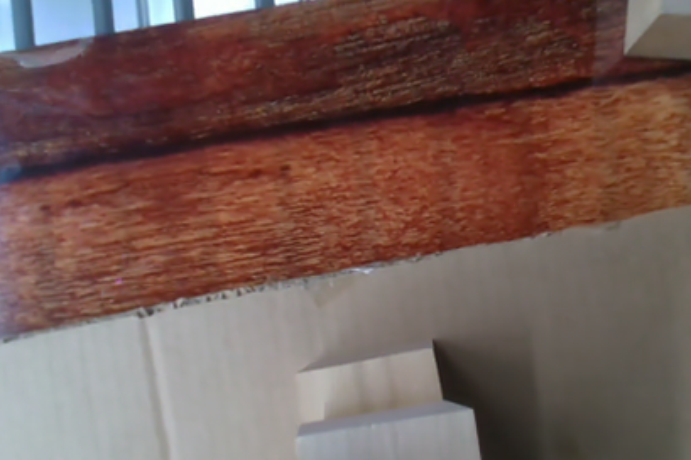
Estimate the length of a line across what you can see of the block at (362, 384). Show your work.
True size: about 5.6 cm
Endpoints: (300, 395), (436, 372)
Apparent size = sqrt((436 - 300)^2 + (395 - 372)^2) = 138 px
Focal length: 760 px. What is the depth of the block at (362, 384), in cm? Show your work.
Depth = focal length * true size / apparent size = 760 * 5.6 / 138 = 30.8 cm
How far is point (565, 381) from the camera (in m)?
0.369
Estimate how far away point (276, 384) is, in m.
0.370
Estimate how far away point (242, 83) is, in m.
0.375
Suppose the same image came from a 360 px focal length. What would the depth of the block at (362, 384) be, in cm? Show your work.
Depth = focal length * true size / apparent size = 360 * 5.6 / 138 = 14.6 cm
